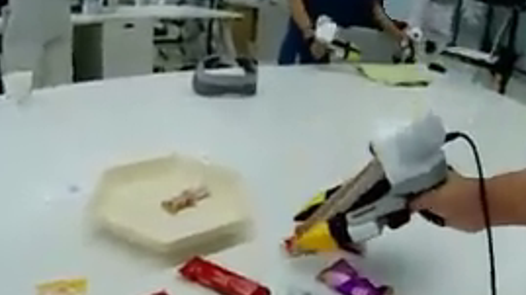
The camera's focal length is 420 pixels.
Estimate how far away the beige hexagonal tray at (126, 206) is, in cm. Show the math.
Physical size ≈ 20.4 cm
Edge pixels: (93, 221), (245, 193)
Size in the image = √((245 − 93)² + (221 − 193)²) = 155 px
Distance = focal length × physical size / size in the image = 420 × 20.4 / 155 = 55.3 cm
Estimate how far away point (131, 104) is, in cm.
94.1
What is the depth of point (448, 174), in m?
0.39
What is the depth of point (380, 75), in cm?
144.6
